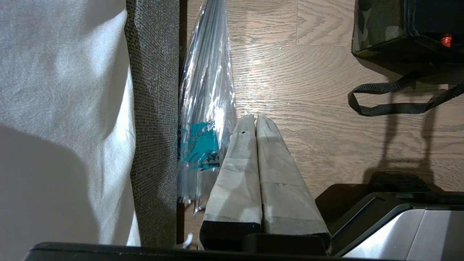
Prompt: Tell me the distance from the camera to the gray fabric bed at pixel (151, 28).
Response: Approximately 0.307 metres.

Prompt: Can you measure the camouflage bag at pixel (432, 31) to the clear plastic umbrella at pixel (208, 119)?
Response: Approximately 0.427 metres.

